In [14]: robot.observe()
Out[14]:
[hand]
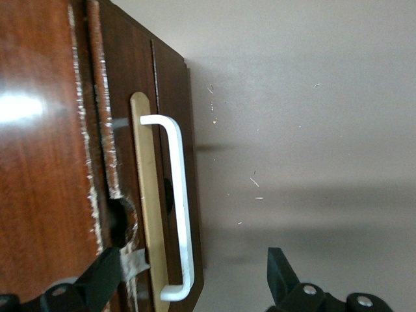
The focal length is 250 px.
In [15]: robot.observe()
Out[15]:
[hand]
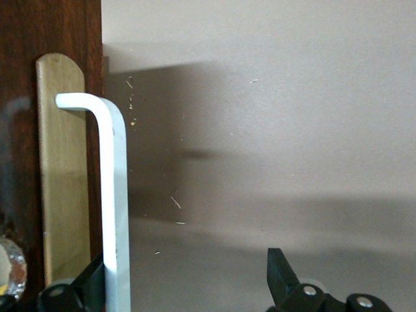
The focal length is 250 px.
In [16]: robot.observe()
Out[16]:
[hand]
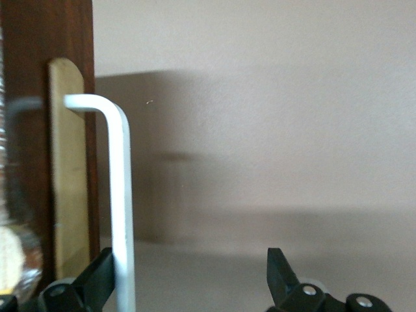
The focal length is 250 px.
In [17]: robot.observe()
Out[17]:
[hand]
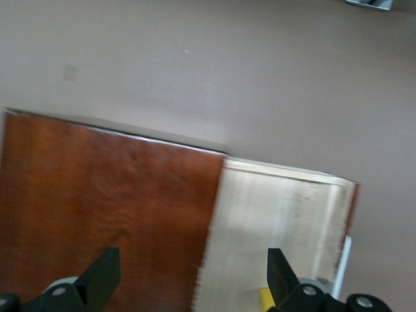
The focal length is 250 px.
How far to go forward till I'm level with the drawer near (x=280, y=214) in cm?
22.7 cm
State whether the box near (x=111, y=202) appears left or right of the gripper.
left
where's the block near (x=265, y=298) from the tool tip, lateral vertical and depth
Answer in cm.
right by 9.8 cm; down by 18.1 cm; forward by 22.0 cm
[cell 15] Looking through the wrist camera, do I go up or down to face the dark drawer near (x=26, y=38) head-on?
up
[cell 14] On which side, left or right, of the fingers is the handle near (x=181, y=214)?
left
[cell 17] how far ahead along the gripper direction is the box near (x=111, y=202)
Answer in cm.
12.8 cm
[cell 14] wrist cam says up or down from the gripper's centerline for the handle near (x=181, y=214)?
up
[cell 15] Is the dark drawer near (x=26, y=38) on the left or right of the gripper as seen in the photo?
left
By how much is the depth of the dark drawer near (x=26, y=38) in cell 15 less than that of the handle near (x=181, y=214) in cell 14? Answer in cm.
8.6 cm
